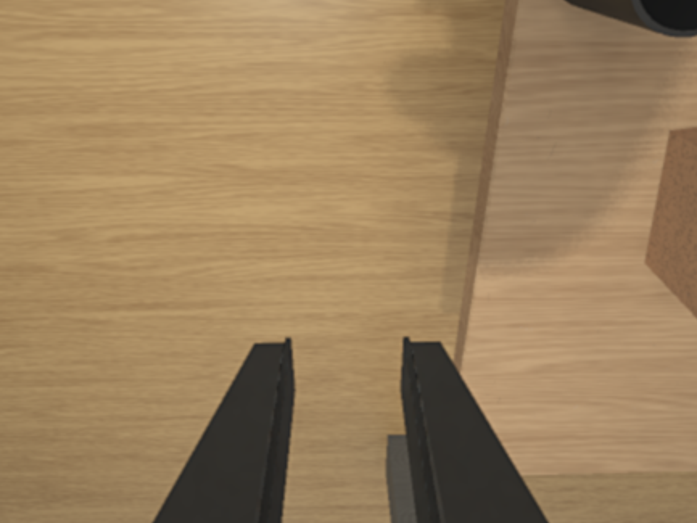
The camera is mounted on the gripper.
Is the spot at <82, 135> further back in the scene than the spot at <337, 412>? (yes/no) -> No
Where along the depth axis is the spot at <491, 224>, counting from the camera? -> 395 millimeters
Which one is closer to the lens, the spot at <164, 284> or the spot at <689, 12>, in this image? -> The spot at <689, 12>
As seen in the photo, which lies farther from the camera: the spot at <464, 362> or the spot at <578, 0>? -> The spot at <464, 362>
